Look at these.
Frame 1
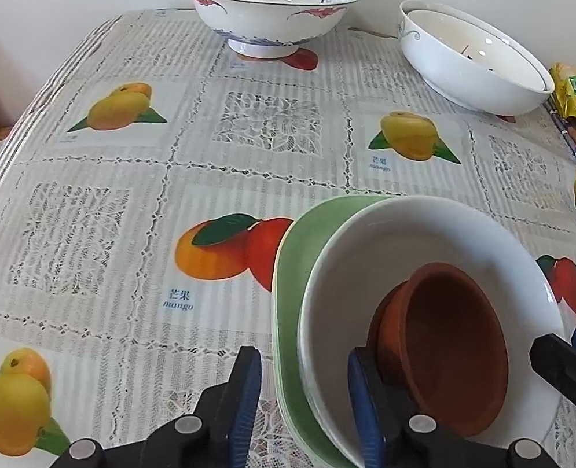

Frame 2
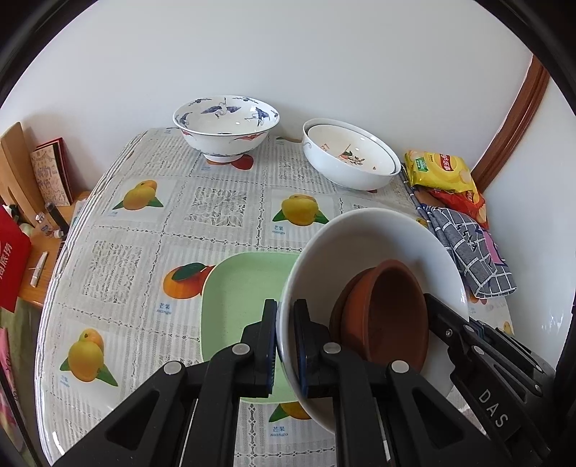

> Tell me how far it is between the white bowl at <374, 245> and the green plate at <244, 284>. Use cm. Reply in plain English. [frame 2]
About 14.2cm apart.
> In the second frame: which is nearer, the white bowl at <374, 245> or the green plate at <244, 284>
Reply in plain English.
The white bowl sits closer.
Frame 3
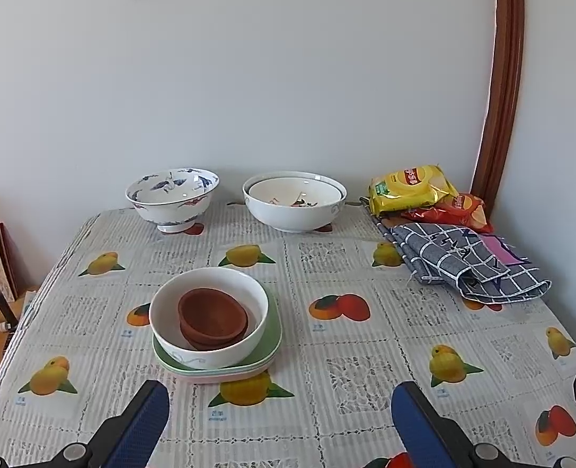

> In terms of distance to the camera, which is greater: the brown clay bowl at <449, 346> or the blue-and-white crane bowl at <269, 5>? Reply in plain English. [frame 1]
The blue-and-white crane bowl is the more distant one.
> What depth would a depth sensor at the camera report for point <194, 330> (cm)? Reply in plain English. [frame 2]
About 20.3cm.
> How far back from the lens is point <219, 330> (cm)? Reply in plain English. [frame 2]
It's 19.1cm away.
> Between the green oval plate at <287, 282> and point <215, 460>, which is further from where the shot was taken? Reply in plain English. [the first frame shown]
The farther one is the green oval plate at <287, 282>.
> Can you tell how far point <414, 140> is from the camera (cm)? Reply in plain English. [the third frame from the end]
I'd say 28.0cm.
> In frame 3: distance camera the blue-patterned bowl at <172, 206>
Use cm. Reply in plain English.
Its depth is about 52.3cm.
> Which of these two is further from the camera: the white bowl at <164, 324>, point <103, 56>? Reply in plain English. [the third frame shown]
Farther: point <103, 56>
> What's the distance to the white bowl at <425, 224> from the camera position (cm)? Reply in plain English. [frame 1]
Depth: 14.8cm.
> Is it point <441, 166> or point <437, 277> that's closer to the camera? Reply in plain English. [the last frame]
Point <437, 277> sits closer.
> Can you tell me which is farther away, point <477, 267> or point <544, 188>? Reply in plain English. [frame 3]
Point <544, 188>, by depth.
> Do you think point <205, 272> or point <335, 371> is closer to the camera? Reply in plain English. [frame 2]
That would be point <335, 371>.
